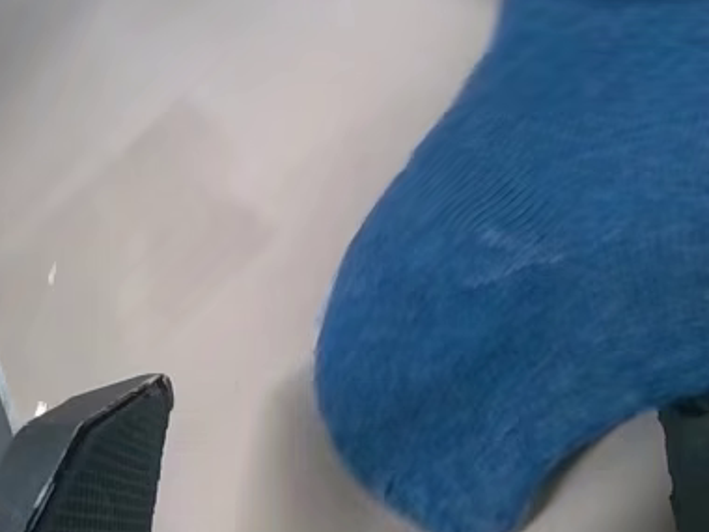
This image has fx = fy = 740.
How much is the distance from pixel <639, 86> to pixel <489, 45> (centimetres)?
3.2 centimetres
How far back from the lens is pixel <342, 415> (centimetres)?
11.1 centimetres
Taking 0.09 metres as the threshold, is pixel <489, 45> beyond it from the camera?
yes
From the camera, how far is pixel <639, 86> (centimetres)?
11.5 centimetres
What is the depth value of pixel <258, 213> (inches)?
5.9 inches
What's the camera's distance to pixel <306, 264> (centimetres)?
13.7 centimetres
